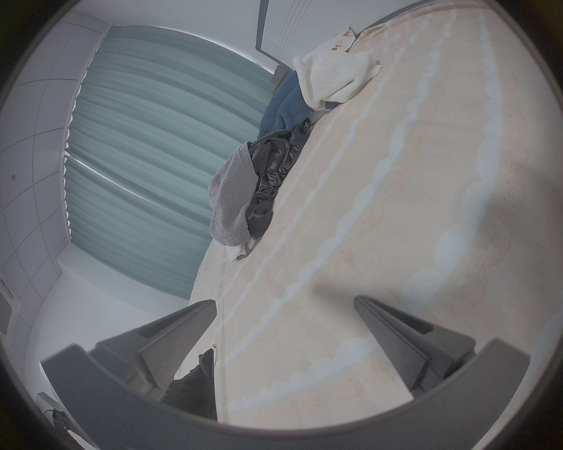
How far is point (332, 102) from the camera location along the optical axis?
0.236 meters

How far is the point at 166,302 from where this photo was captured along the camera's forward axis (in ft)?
6.516

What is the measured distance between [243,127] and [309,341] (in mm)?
1552

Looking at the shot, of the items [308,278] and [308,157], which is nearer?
[308,278]

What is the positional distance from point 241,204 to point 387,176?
0.797 ft

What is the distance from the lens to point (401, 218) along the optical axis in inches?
3.25

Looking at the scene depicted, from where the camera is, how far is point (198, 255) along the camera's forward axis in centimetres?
182.7

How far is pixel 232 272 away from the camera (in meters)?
0.350

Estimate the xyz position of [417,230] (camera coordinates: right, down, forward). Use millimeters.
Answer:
(80, 3, 71)

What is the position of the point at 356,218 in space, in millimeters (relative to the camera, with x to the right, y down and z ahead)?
(61, -5, 116)

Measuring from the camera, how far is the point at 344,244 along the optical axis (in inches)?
4.57

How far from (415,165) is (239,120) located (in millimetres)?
1517

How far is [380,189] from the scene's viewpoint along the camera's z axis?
10.5 cm

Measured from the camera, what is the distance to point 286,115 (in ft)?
0.907

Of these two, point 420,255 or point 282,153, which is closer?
point 420,255

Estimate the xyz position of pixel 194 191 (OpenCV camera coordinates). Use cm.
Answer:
(-89.8, -35.4, 142.9)

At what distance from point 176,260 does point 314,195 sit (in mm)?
2240

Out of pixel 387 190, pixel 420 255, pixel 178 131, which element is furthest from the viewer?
pixel 178 131

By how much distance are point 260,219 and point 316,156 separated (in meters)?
0.143

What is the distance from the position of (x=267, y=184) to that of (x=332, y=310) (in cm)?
26.7

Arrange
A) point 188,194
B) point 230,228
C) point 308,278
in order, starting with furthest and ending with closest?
1. point 188,194
2. point 230,228
3. point 308,278

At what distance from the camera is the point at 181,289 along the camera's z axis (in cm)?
210.4

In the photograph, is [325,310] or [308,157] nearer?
[325,310]
